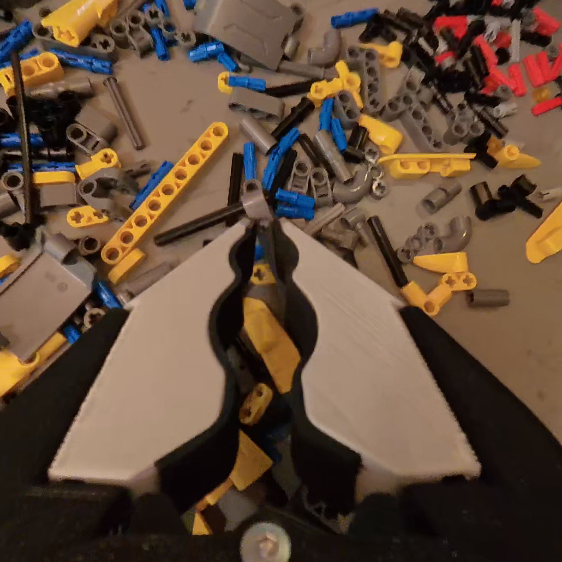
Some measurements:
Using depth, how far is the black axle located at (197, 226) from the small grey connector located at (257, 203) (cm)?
It's about 2.5 cm.
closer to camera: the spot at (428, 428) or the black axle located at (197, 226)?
The spot at (428, 428) is closest.
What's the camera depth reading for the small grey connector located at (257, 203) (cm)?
Roughly 16.7 cm from the viewpoint.
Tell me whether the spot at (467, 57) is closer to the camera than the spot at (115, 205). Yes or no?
No.
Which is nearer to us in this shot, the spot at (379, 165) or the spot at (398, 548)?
It looks like the spot at (398, 548) is nearer.
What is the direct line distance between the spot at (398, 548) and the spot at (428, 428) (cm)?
Somewhere around 2.2 cm.
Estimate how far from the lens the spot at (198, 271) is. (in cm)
10.7 cm from the camera.
